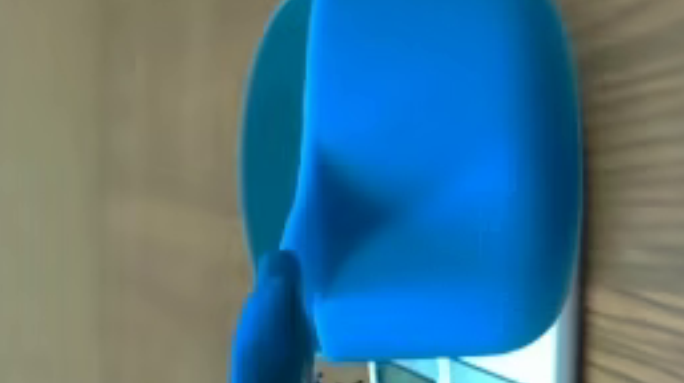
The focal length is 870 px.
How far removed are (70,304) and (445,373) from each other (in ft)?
2.749

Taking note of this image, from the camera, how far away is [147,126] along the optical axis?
0.974 meters

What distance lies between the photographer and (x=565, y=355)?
380 millimetres

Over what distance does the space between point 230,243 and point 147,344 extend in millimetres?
281

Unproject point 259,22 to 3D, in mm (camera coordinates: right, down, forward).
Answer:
(-68, -139, 699)

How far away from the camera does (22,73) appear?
43.42 inches

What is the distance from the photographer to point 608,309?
1.236 ft

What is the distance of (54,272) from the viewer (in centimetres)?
115.4

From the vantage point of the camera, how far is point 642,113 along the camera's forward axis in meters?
0.358

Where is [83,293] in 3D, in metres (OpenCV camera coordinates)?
(-0.354, 0.139, 1.175)

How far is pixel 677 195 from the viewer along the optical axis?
343mm

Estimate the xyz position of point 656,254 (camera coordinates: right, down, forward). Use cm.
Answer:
(12.5, 2.4, 35.3)

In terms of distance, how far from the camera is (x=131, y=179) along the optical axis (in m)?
1.031

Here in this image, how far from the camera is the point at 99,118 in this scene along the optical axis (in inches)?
45.83
